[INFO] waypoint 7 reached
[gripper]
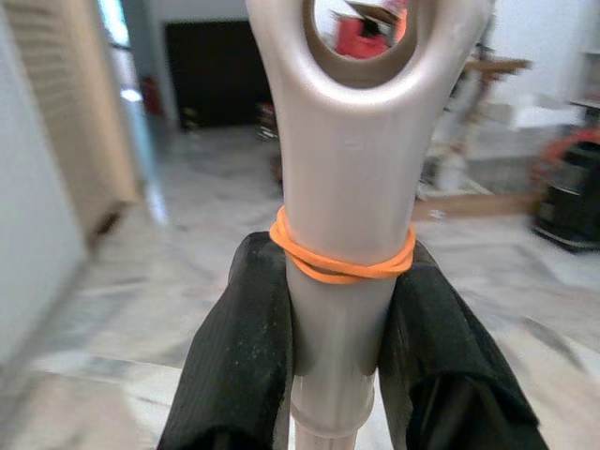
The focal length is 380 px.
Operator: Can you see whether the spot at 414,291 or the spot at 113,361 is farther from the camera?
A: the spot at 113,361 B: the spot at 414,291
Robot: A
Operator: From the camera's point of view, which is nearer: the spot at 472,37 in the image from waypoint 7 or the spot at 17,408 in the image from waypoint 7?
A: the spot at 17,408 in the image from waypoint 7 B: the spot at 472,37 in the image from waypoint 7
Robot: B
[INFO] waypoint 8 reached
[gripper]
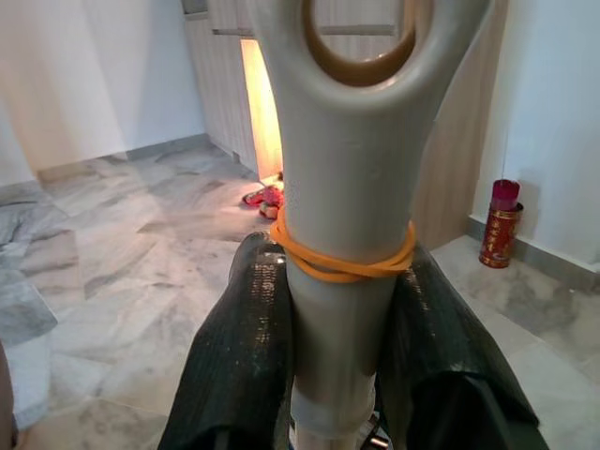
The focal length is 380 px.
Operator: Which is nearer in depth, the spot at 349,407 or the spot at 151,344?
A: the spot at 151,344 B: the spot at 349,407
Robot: B
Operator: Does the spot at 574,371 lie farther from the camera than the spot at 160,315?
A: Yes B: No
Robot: B
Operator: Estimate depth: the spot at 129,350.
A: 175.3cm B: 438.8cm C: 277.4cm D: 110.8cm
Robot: D
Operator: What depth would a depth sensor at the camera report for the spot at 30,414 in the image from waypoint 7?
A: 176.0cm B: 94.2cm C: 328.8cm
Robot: B
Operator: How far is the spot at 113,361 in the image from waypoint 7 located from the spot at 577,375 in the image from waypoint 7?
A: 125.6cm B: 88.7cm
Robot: A
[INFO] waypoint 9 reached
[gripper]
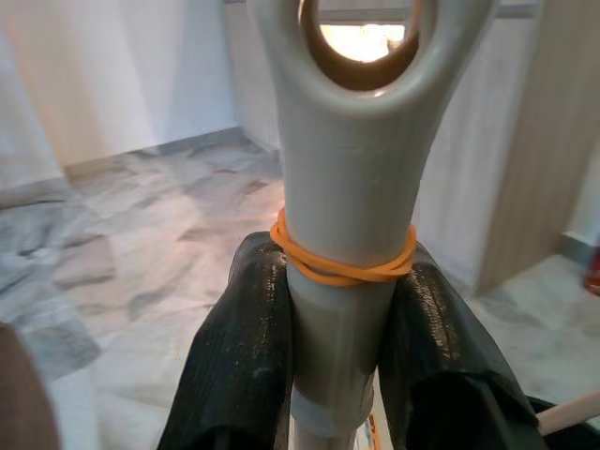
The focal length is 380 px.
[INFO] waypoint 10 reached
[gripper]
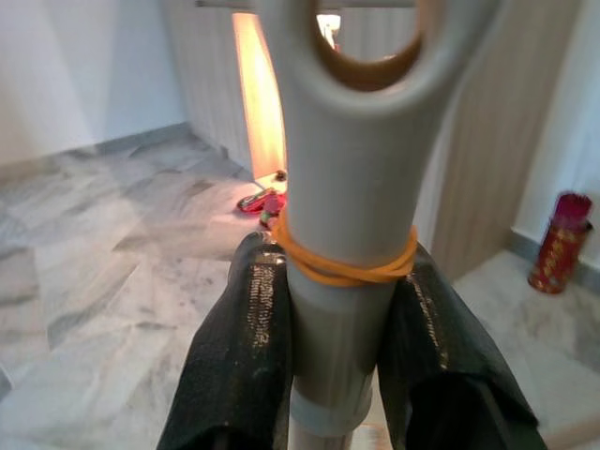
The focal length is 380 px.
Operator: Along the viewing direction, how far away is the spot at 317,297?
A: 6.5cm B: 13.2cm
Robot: A
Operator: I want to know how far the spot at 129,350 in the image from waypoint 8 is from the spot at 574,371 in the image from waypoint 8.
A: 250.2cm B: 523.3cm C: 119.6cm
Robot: C
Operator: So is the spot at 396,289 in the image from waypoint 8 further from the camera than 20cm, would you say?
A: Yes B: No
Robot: B
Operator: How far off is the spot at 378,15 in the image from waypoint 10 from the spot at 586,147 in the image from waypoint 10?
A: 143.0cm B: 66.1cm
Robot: B
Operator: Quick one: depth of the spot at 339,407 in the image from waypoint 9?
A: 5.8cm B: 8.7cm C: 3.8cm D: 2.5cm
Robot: B
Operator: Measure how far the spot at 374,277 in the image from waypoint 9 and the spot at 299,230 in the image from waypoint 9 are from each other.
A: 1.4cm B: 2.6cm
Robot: A
